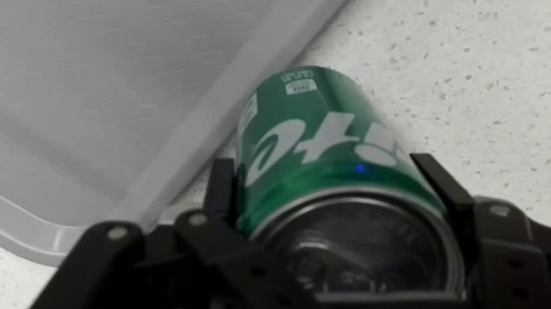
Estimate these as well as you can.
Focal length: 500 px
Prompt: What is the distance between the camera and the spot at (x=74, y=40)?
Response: 241mm

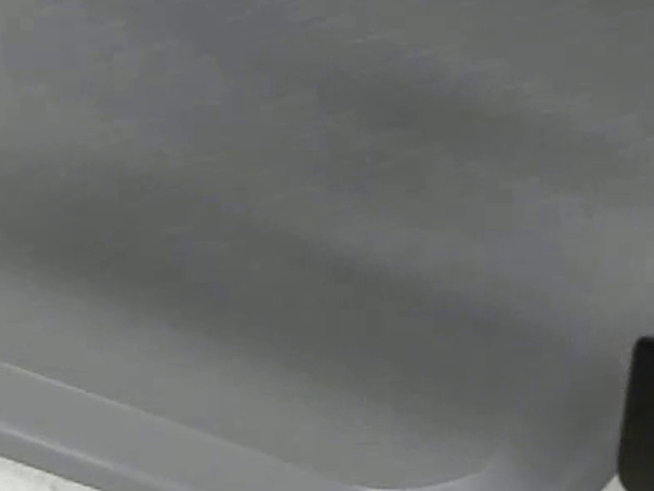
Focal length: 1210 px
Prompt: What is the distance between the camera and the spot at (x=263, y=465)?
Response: 356mm

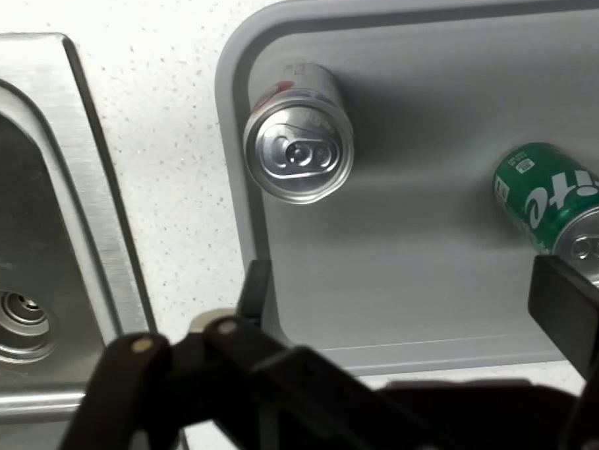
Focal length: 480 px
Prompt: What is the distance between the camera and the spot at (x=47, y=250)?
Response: 533mm

